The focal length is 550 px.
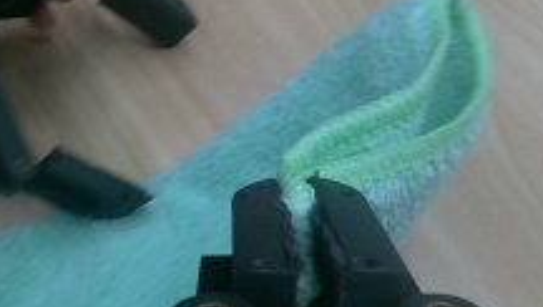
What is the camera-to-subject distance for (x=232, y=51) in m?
0.262

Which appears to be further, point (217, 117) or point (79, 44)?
point (79, 44)

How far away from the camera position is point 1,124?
6.95 inches

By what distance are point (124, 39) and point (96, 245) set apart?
0.112m

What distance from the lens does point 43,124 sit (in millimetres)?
242

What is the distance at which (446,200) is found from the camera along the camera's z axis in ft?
0.701

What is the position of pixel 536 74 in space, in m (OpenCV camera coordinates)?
(0.116, -0.034, 0.247)

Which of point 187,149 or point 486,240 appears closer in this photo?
point 486,240

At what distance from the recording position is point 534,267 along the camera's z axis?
0.646 ft

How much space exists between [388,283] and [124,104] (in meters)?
0.196

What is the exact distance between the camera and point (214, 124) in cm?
23.8

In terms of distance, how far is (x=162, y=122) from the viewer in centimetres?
24.0

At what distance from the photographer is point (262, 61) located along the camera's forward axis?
258mm

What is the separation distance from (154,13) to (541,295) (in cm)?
19.3

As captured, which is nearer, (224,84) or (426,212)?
(426,212)

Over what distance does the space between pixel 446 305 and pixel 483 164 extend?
16.5cm

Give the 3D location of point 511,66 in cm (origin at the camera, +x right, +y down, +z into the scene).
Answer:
(10.6, -3.8, 25.0)

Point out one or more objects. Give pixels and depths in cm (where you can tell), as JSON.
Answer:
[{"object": "hem", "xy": [393, 119]}, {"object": "towel", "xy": [41, 295], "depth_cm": 19.5}]
